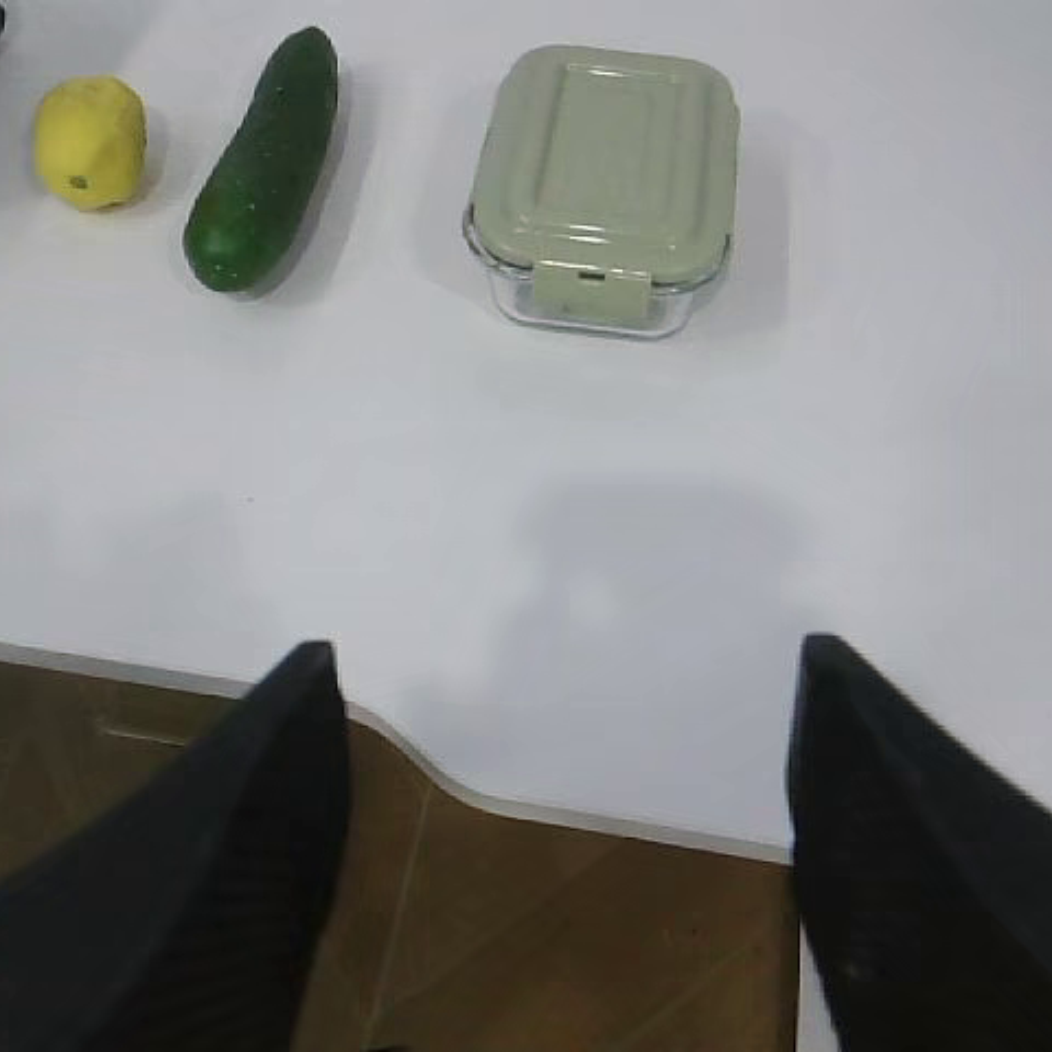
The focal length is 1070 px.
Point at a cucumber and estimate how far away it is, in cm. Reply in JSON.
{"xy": [250, 207], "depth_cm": 43.1}
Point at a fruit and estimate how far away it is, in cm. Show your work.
Location: (90, 121)
Endpoints: (90, 77), (90, 209)
Apparent span = 209 - 77 = 132 px
Physical span ≈ 5.5 cm
Depth = focal length * physical span / apparent span = 1070 * 5.5 / 132 = 44.6 cm
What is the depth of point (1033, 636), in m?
0.388
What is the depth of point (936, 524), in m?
0.413
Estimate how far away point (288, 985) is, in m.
0.097
